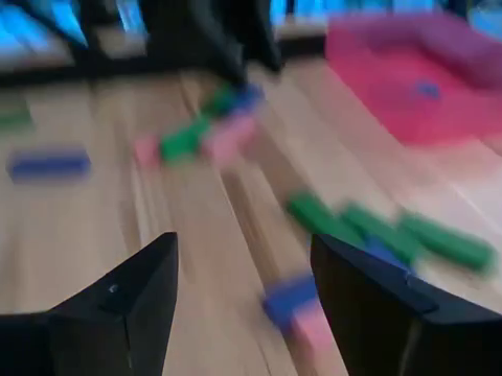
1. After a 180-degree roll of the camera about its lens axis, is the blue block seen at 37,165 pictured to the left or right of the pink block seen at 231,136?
Right.
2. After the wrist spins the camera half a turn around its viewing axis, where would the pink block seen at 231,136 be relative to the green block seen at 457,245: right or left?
Right.
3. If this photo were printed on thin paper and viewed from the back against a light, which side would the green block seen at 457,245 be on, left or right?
Left.
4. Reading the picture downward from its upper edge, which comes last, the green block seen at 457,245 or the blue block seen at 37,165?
The green block.
